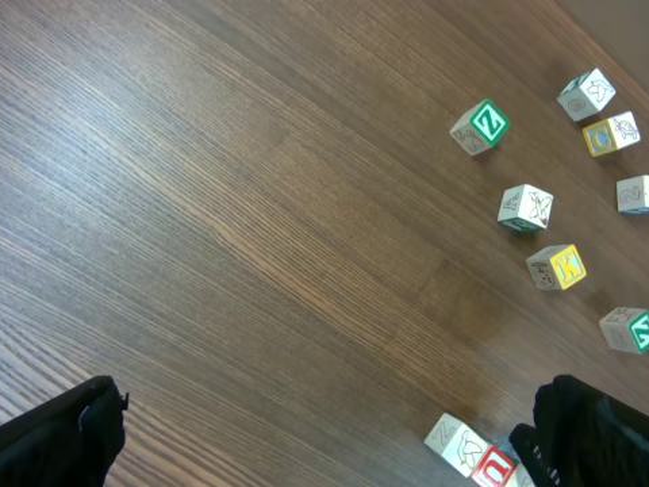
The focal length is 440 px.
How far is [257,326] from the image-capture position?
32.4 centimetres

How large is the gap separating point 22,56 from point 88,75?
0.042 meters

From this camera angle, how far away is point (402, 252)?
1.176 feet

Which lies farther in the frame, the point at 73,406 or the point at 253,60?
the point at 253,60

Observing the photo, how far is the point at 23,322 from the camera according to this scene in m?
0.288

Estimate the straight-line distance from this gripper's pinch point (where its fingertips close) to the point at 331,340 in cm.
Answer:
24.6

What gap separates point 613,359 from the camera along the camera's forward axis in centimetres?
40.3

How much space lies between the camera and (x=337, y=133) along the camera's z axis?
0.354m

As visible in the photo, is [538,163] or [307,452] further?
[538,163]

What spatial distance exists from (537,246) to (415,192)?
12.8 cm

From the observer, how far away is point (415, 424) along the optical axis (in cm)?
34.9

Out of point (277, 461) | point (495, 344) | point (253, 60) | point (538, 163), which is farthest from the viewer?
point (538, 163)

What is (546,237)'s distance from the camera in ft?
1.299

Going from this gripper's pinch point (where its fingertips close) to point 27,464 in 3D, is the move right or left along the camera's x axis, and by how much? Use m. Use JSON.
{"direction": "left", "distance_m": 0.048}

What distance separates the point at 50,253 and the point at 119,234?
44mm

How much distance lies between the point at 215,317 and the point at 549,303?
29.2cm

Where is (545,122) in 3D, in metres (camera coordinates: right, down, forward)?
(0.209, -0.114, 0.407)

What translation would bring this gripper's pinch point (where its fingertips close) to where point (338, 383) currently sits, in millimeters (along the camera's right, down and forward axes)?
(10, 73, 240)

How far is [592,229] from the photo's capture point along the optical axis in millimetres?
410

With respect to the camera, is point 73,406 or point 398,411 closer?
point 73,406

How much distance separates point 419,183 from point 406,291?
0.092 meters

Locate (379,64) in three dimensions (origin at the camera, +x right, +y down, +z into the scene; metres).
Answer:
(0.046, -0.151, 0.368)

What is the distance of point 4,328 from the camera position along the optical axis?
0.285 metres

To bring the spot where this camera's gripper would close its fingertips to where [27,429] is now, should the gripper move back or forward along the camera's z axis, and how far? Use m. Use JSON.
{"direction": "back", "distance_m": 0.025}

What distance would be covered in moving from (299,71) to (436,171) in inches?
5.50

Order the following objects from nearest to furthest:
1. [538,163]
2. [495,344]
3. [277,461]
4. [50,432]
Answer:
1. [50,432]
2. [277,461]
3. [495,344]
4. [538,163]

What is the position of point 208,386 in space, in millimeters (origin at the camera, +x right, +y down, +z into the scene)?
(-82, 101, 312)
